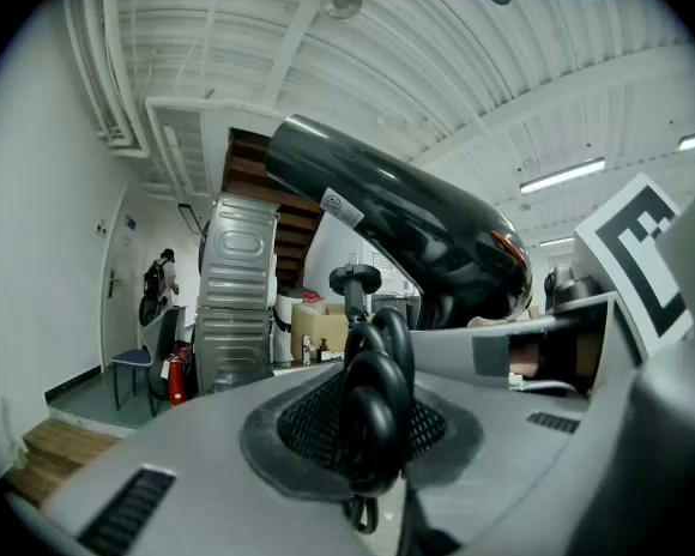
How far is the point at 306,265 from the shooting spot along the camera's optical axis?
2.961m

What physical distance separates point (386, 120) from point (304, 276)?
241.7 centimetres

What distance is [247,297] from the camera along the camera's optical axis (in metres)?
1.177

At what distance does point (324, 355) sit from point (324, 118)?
1.976 meters

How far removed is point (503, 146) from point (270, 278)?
9.108 feet

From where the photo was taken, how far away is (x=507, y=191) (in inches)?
82.09

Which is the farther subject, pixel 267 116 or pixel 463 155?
pixel 463 155

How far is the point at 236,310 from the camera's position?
112.9 centimetres

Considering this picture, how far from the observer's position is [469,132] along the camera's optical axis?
1.254 m

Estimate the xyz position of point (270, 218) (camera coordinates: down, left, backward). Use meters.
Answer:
(-0.458, 0.602, -1.315)

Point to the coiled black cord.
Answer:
(378, 382)

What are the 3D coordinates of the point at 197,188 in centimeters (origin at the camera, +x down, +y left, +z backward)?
(-125.6, 215.3, -201.6)

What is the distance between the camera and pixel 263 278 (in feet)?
4.104

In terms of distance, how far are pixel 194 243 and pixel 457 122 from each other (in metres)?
4.731

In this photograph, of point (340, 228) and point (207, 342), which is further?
point (340, 228)

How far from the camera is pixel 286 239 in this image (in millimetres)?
2453

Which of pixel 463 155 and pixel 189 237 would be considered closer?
pixel 463 155

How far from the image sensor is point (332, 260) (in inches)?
86.70
